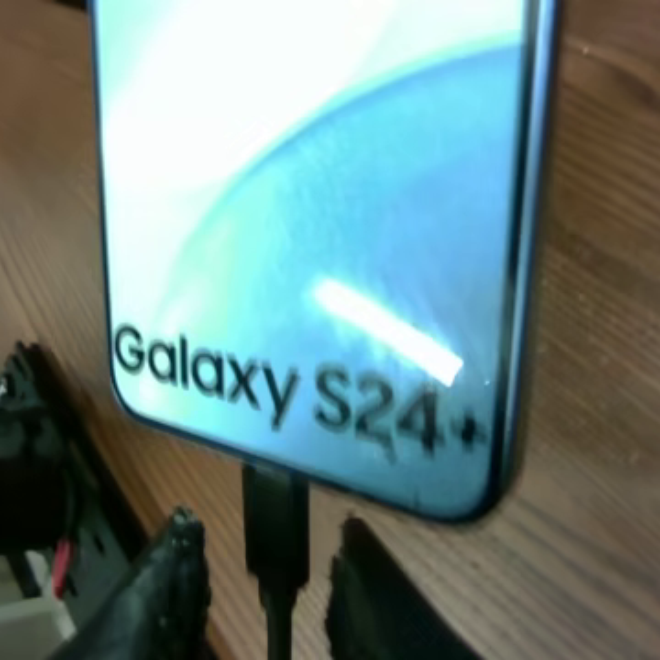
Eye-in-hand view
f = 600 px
Query: What advance is still needed to bring the fingertips level with the phone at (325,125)?
Result: 10 mm
Query: Q: in the tool frame, how should the end effector translate to align with the phone?
Result: right by 6 mm, then up by 63 mm
